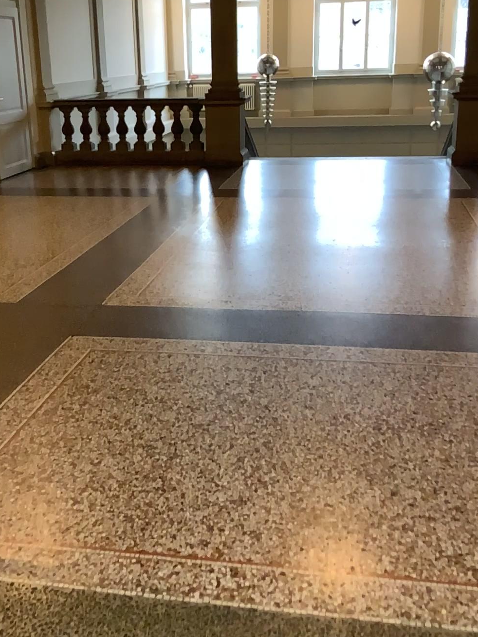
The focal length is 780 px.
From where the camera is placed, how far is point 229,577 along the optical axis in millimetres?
2319

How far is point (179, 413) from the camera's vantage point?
3.34 meters

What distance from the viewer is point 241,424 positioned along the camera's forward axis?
3.25 metres

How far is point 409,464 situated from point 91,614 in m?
1.31

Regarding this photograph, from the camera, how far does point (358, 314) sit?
4.52 meters

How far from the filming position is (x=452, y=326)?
4.32 meters

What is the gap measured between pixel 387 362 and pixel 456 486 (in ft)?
3.78

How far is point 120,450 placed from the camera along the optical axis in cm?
304

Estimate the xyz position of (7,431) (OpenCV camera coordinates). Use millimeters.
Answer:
(-954, 468, 3190)

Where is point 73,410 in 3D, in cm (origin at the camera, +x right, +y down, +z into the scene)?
(-72, 40, 337)

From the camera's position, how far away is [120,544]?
97.0 inches

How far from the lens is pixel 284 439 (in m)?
3.13

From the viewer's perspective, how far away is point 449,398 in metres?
3.46

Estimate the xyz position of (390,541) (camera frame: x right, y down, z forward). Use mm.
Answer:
(472, 694, 2485)
